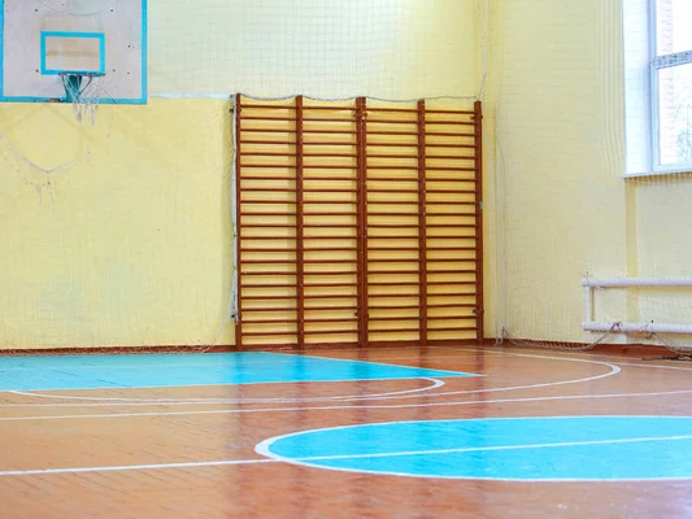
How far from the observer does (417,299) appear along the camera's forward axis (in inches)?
539

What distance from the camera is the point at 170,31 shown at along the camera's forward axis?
1322 cm

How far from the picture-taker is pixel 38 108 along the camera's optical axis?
12.8m

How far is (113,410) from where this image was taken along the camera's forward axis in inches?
268

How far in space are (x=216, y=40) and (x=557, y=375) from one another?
646 centimetres

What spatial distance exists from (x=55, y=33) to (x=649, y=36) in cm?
615

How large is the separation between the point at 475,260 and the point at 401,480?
985 cm

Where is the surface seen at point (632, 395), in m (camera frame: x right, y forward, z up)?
(1.88, 7.34, -0.89)

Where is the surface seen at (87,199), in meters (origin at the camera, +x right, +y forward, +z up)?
(-2.95, 12.87, 0.69)

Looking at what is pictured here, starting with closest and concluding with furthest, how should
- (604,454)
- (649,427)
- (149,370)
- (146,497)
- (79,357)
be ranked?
(146,497), (604,454), (649,427), (149,370), (79,357)

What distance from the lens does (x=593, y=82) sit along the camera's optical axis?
12226 mm

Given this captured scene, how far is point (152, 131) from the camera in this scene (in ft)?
43.0

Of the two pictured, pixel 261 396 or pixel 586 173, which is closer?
pixel 261 396

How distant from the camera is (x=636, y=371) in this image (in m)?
9.31

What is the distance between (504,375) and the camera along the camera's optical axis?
9063 millimetres

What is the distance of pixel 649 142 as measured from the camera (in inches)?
462

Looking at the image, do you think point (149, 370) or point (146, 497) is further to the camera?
point (149, 370)

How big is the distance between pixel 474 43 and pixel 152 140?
4.24m

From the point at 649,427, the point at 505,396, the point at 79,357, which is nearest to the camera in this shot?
the point at 649,427

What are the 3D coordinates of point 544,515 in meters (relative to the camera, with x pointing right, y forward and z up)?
(0.62, 3.48, -0.80)

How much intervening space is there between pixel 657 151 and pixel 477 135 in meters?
2.81

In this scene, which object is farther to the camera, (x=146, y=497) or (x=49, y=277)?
(x=49, y=277)

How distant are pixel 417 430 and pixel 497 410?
0.98 m
